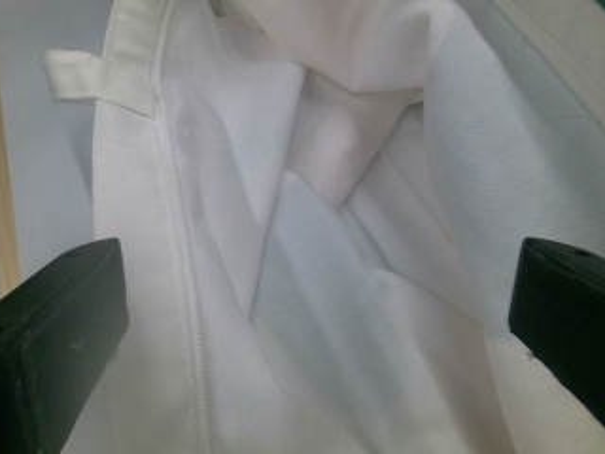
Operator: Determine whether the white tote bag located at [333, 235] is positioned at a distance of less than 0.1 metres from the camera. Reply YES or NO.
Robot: NO
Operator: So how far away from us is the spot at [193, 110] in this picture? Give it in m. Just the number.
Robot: 0.221
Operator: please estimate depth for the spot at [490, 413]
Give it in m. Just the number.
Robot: 0.170
